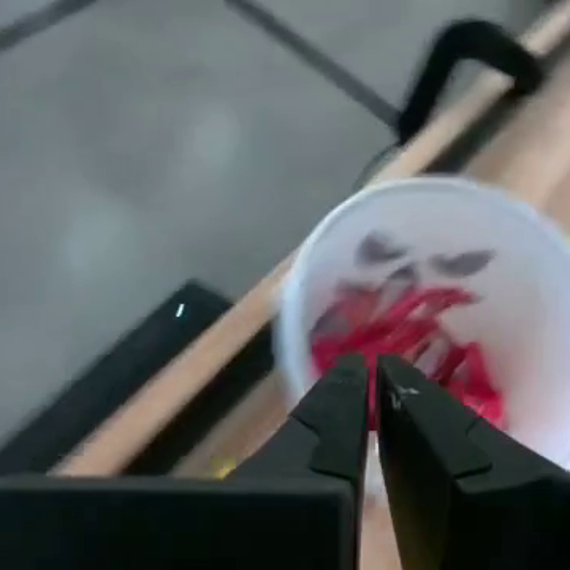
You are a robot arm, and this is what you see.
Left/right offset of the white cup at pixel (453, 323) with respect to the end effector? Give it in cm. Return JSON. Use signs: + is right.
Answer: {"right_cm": 6.3}
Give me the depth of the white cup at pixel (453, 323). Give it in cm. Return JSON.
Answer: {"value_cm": 30.2}
